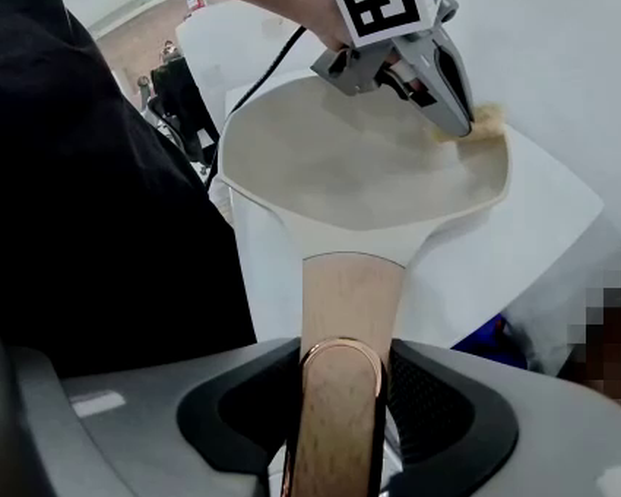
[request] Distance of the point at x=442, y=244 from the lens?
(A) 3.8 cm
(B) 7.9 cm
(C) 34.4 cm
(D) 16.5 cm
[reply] (D)
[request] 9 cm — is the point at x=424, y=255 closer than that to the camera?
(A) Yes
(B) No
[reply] (B)
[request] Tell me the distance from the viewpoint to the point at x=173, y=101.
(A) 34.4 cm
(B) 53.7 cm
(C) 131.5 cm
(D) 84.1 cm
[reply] (C)
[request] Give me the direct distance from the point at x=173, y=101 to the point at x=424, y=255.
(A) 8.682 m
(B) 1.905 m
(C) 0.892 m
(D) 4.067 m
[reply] (B)
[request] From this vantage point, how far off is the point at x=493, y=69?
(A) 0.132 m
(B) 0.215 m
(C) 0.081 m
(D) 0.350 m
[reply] (B)
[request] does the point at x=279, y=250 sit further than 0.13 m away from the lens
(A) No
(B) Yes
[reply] (B)
